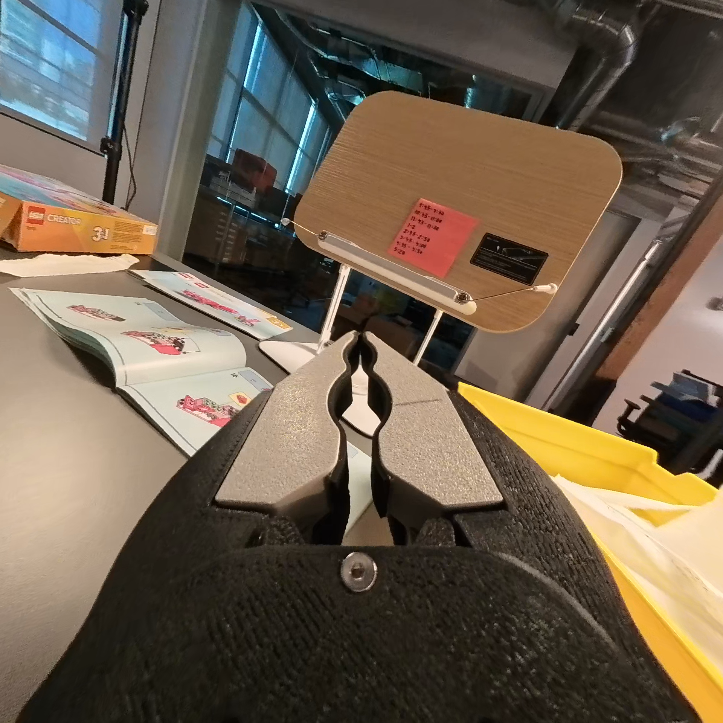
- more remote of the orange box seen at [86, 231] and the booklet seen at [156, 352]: orange box
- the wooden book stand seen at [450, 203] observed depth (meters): 0.4
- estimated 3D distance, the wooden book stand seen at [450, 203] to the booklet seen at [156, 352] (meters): 0.3
